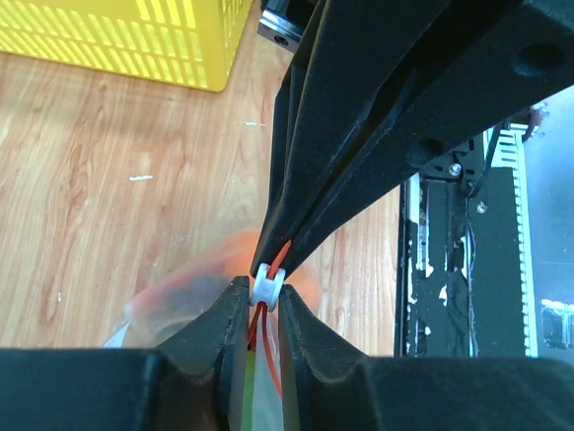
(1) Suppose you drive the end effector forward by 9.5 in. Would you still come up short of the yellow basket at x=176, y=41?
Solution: Yes
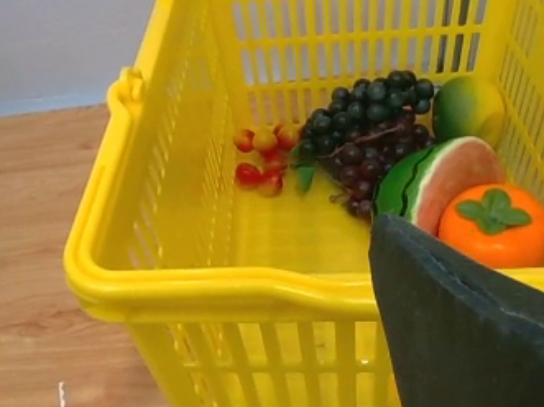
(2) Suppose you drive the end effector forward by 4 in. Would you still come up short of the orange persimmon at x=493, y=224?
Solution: Yes
